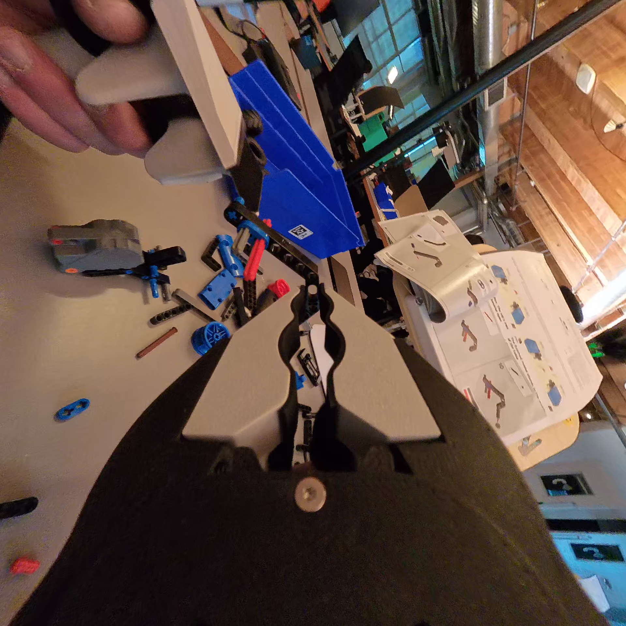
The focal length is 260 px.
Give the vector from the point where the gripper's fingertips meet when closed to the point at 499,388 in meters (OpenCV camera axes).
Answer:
(0.269, 0.124, 0.226)

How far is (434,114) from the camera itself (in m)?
0.905

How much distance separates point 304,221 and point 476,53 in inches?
244.37

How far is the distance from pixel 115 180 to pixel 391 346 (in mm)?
291

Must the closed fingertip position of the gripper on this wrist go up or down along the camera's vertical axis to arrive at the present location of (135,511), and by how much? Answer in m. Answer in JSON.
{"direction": "down", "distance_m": 0.053}

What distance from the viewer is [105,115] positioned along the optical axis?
0.442 ft

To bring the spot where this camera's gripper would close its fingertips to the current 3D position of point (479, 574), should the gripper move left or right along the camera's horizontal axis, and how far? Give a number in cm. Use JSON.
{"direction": "right", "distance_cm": 2.5}

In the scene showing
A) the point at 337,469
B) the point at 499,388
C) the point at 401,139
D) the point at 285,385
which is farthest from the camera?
the point at 401,139

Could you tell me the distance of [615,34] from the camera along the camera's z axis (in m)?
2.910

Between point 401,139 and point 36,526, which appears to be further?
point 401,139

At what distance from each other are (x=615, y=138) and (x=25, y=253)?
580.4cm

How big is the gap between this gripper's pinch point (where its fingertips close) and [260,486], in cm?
11.3

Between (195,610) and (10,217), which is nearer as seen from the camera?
(195,610)

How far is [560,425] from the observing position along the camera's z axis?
40.0cm

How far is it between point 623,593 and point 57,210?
327.93 inches

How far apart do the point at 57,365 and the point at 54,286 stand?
0.055m

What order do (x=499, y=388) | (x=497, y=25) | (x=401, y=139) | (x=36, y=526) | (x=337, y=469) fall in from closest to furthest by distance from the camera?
1. (x=36, y=526)
2. (x=337, y=469)
3. (x=499, y=388)
4. (x=401, y=139)
5. (x=497, y=25)

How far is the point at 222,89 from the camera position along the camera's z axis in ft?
0.344

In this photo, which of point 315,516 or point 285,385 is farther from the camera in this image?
point 285,385

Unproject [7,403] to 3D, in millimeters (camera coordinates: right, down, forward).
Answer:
(-167, 50, 144)

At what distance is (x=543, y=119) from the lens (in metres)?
4.236

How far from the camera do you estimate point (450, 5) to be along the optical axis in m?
4.545

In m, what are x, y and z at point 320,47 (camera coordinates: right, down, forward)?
(0.092, -3.350, 3.309)

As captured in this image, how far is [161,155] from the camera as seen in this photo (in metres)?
0.150

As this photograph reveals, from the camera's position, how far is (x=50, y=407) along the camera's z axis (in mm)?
157

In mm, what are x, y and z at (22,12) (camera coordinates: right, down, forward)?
(-136, -141, 123)

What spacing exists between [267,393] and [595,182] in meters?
5.653
